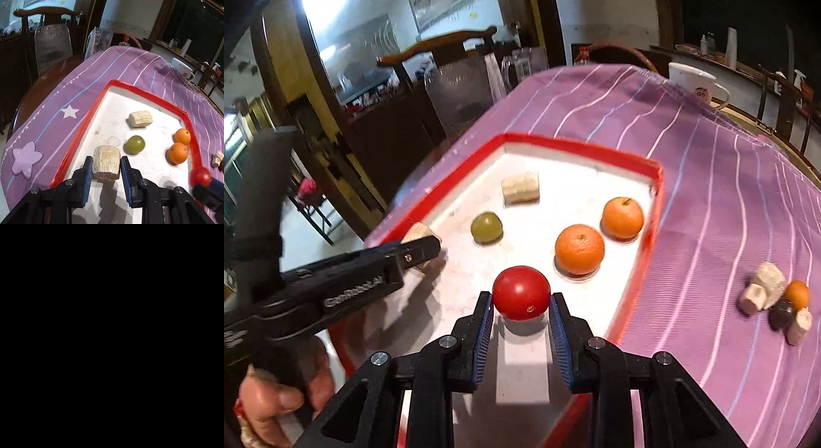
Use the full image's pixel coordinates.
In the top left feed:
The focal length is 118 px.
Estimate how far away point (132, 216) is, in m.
0.112
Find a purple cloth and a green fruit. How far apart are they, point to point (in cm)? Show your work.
Purple cloth: pixel (88, 76), depth ≈ 26.2 cm
Green fruit: pixel (134, 144), depth ≈ 15.7 cm
Gap across the image ≈ 16.8 cm
Depth gap = 26.2 − 15.7 = 10.5 cm
Distance = √(gap across the image² + depth gap²) = √(16.8² + 10.5²) = 19.8 cm
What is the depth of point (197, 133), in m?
0.238
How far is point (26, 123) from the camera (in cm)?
17.4
